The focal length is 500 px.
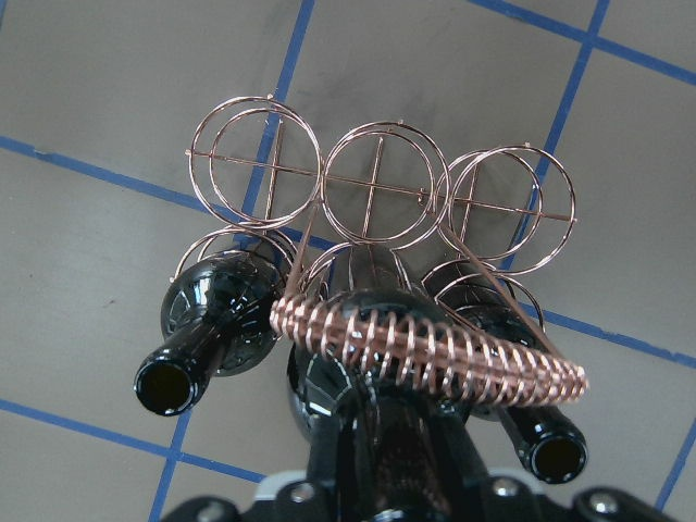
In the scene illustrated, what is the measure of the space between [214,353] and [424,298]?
10.5 cm

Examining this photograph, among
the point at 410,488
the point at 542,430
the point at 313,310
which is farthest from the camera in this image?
the point at 542,430

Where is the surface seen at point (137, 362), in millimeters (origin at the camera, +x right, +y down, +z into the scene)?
(-201, 97, 465)

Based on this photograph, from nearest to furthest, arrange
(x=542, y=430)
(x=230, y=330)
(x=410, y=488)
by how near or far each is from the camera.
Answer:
(x=410, y=488) → (x=542, y=430) → (x=230, y=330)

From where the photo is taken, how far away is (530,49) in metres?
0.425

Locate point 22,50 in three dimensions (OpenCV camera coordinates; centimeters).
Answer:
(-27.8, -17.4, 41.8)

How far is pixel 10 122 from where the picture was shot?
1.401 feet

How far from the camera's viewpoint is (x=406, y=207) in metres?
0.446

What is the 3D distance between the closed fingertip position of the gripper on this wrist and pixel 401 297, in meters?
0.054

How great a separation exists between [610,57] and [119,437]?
56.2 cm

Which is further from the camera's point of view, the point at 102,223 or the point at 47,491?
the point at 47,491

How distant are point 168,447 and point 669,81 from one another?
56.3cm

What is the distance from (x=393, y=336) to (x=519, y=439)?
4.93 inches

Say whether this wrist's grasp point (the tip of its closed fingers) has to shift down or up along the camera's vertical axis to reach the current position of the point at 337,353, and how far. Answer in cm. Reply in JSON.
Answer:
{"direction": "up", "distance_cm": 3.3}

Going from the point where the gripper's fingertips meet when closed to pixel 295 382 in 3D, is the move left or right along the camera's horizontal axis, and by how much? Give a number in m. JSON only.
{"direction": "left", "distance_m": 0.033}

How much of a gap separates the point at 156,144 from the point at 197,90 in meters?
0.058

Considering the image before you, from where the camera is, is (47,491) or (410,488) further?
(47,491)

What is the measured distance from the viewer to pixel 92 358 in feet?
1.521

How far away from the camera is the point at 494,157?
0.439m

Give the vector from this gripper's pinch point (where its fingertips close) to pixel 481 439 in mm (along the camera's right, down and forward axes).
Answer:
(111, 115, 324)

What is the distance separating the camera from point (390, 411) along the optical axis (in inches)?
5.58

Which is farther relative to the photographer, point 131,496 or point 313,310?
point 131,496

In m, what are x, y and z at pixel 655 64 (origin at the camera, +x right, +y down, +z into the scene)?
(0.258, -0.166, 0.429)

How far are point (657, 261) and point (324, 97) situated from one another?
335mm

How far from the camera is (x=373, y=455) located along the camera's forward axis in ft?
0.409

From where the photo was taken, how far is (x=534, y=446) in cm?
21.6

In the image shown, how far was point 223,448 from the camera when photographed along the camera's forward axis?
0.481 m
